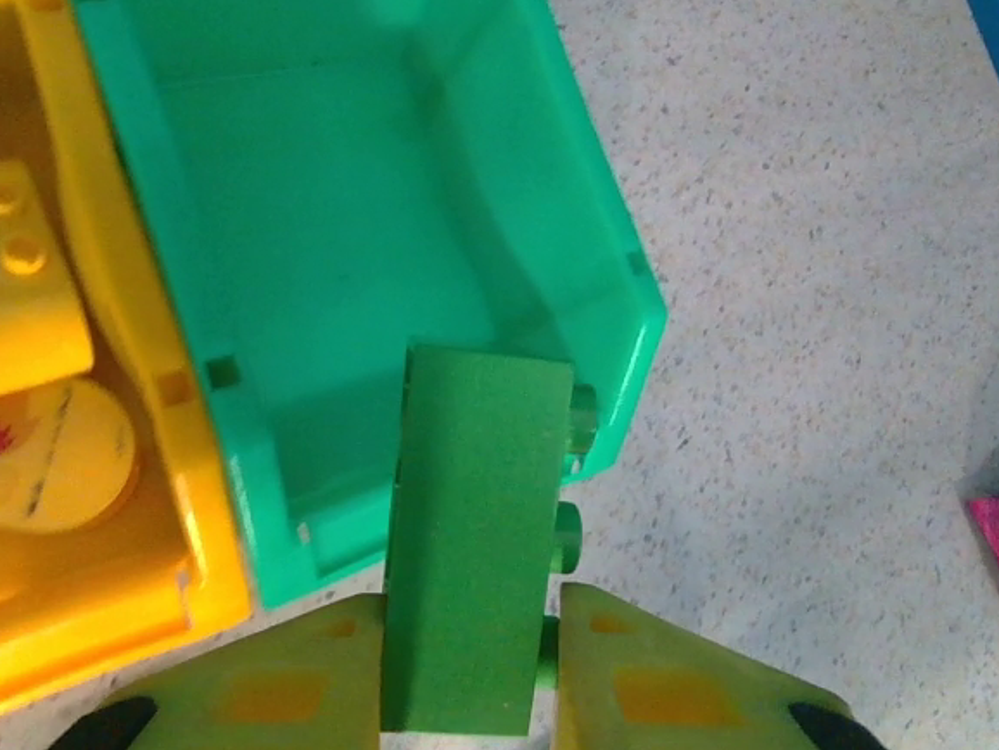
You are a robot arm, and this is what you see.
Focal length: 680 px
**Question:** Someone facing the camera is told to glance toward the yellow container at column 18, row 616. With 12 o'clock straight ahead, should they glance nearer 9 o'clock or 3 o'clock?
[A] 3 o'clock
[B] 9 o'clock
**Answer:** [A] 3 o'clock

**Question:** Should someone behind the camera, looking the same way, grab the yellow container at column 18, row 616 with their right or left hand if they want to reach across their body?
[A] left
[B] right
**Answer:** [B] right

